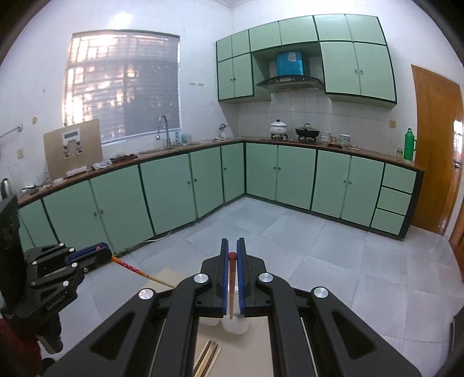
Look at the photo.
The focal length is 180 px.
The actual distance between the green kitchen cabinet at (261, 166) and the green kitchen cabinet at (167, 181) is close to 118.4cm.
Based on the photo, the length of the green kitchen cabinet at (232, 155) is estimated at 69.4cm.
